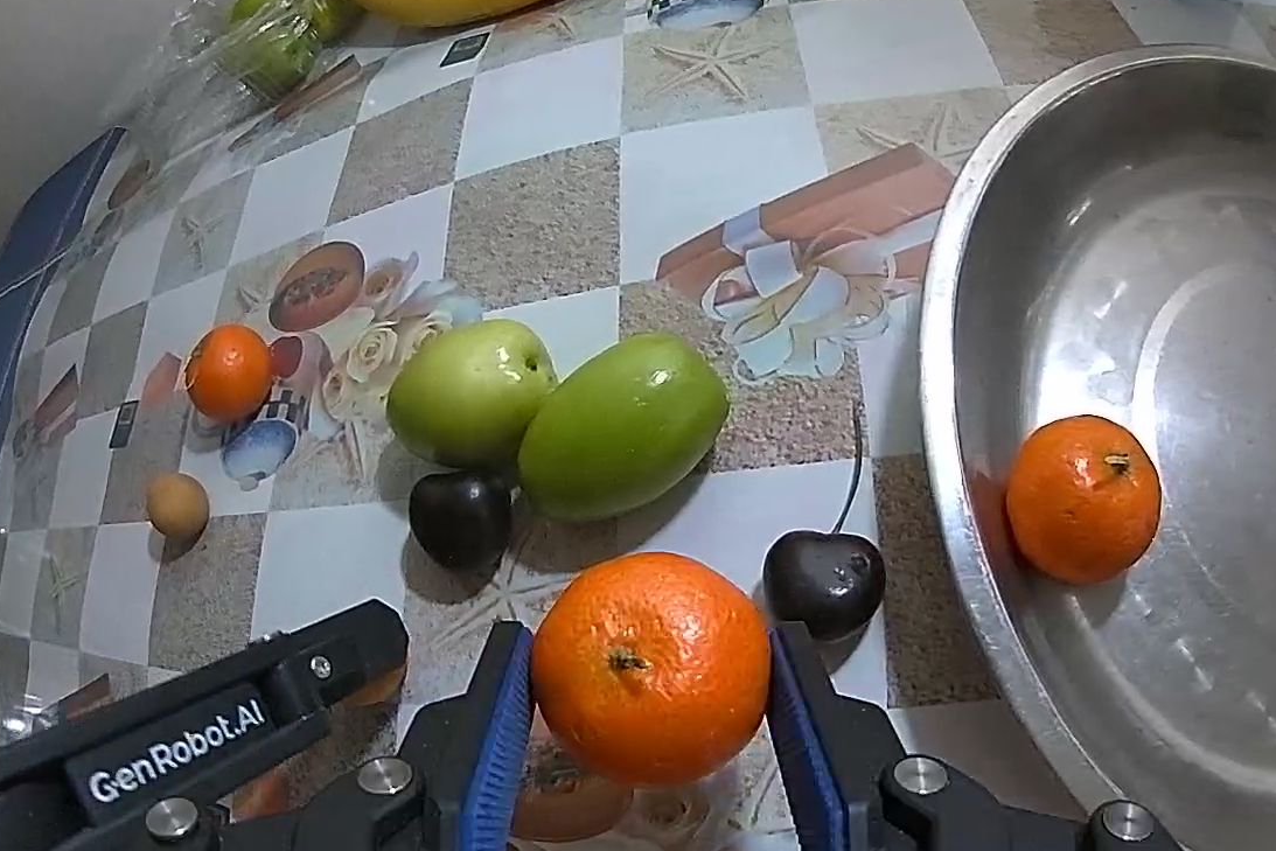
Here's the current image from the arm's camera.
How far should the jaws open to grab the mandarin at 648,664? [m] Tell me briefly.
In reality, the mandarin at 648,664 is 0.038 metres wide.
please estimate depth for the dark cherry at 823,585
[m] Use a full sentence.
The distance between the lens and the dark cherry at 823,585 is 0.148 metres.
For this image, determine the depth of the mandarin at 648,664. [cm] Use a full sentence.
The mandarin at 648,664 lies at roughly 10.2 centimetres from the camera.
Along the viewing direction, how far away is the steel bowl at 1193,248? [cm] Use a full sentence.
From the lens, the steel bowl at 1193,248 is about 15.7 centimetres away.
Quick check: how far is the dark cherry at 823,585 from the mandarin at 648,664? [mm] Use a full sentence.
The vector from the dark cherry at 823,585 to the mandarin at 648,664 has a length of 60 millimetres.
